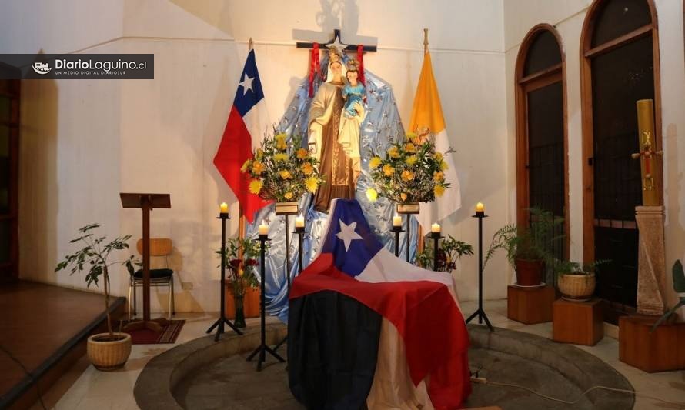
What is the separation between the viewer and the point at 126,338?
381cm

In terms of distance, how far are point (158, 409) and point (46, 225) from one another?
14.5 ft

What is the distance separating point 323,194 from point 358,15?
2.15 metres

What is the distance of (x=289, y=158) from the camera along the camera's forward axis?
4.86 m

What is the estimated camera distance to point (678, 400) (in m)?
3.25

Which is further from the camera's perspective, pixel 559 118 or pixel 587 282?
pixel 559 118

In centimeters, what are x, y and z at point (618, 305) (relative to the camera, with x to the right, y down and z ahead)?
(244, 89, 473)

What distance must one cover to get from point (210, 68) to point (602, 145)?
4095 mm

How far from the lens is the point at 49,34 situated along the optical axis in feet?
21.5

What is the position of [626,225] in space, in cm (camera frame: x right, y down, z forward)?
(244, 17, 458)

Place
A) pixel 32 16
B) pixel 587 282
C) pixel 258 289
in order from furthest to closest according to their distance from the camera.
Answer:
pixel 32 16, pixel 258 289, pixel 587 282

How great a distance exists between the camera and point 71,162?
20.6 ft

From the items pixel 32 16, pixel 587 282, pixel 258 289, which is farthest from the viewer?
pixel 32 16

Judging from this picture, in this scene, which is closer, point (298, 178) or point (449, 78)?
point (298, 178)

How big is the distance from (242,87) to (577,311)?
3.90m

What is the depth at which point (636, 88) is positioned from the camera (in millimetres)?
4508

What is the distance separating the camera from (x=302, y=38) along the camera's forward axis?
6.09 metres

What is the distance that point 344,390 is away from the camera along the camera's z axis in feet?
10.7

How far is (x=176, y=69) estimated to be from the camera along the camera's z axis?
5.88 m

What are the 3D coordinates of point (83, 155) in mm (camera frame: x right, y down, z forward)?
(-2975, -566, 6137)

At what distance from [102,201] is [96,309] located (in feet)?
4.55

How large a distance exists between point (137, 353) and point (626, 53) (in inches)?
188
